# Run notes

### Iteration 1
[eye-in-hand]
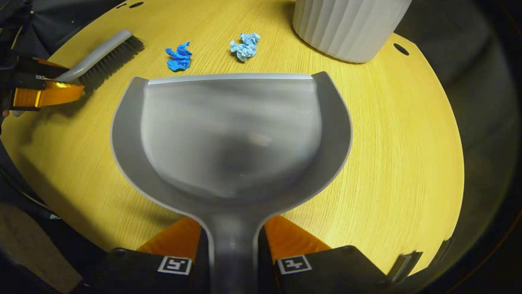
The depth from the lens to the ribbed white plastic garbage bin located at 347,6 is 16.6cm.
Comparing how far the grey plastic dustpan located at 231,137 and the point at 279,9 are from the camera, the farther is the point at 279,9.

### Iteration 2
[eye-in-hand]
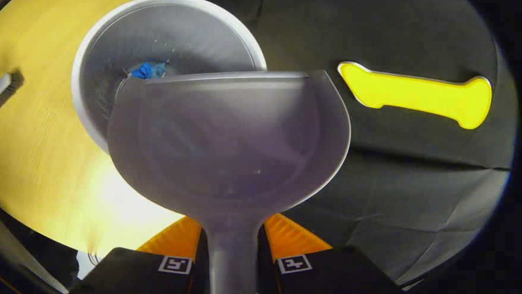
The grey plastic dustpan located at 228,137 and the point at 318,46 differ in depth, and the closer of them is the grey plastic dustpan located at 228,137.

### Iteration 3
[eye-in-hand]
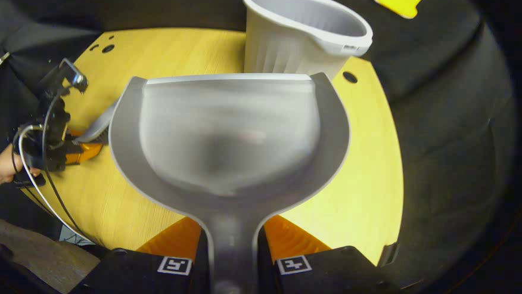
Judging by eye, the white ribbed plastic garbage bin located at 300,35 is 20.2cm from the camera.
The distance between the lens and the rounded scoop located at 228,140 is 16.8cm.
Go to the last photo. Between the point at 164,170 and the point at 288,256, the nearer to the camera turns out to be the point at 288,256.
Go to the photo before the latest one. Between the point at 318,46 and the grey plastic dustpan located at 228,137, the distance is 22.9cm.
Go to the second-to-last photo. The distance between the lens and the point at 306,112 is 17.8cm.
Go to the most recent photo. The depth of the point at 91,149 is 27.6cm.
